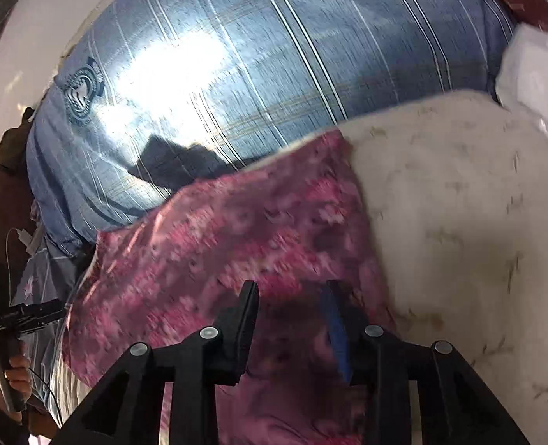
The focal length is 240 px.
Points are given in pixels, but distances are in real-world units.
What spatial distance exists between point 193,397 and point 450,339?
12.6 cm

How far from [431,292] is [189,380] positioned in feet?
0.427

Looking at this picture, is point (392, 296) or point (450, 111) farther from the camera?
point (450, 111)

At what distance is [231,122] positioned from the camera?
308 mm

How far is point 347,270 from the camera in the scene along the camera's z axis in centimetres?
14.0

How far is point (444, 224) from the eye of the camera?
13.3cm

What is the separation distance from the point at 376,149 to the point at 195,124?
0.246 metres

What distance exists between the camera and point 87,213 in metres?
0.453

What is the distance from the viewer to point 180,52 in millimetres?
251

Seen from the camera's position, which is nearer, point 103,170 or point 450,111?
point 450,111

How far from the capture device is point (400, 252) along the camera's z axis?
0.139m

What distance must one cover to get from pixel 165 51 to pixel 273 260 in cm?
32.0

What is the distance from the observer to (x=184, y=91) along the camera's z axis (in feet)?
0.939

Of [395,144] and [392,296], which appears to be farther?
[395,144]

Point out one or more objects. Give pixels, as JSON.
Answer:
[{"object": "white packet", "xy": [544, 87]}]

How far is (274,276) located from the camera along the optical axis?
15.4 centimetres

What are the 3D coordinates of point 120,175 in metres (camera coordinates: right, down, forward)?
(-0.291, -0.088, 0.382)

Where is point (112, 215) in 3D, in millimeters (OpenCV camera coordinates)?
(-355, -16, 441)
